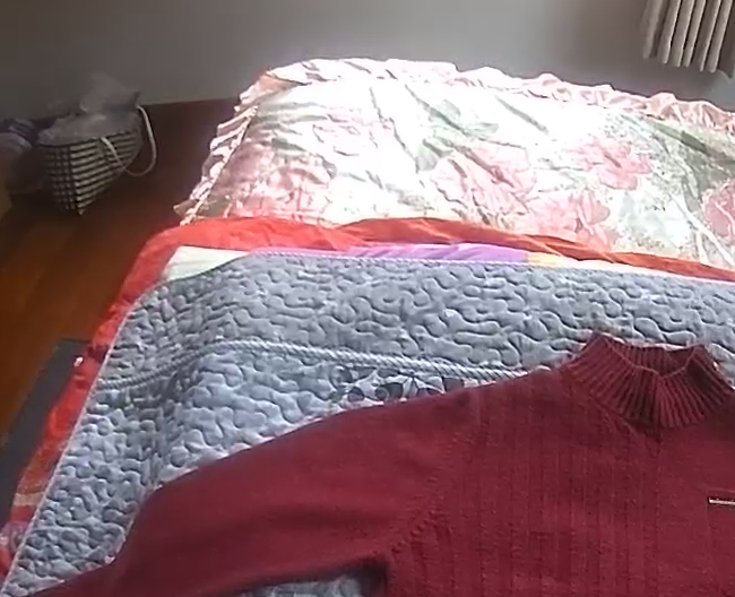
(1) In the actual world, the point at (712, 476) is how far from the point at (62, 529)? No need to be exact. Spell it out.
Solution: seventy centimetres
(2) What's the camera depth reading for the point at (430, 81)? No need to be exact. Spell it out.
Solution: one hundred fifty-one centimetres
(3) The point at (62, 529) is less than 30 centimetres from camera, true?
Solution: no
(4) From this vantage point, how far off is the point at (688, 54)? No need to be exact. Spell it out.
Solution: one hundred seventy-two centimetres
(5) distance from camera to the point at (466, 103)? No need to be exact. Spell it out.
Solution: one hundred forty-five centimetres
